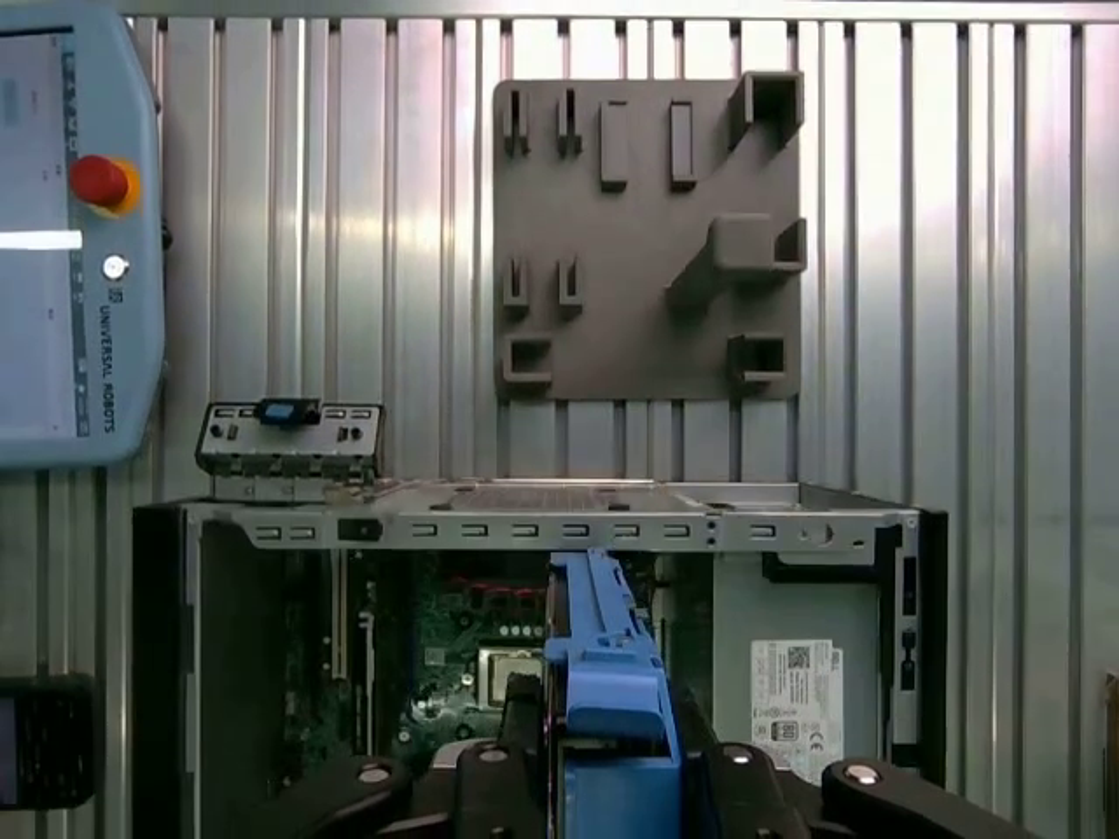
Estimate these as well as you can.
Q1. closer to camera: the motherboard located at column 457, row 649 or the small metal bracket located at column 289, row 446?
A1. the small metal bracket

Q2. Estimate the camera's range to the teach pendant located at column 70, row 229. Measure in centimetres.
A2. approximately 43.2cm

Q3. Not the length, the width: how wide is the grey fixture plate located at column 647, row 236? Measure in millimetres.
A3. approximately 201mm

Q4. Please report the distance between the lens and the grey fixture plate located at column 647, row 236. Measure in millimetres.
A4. approximately 464mm

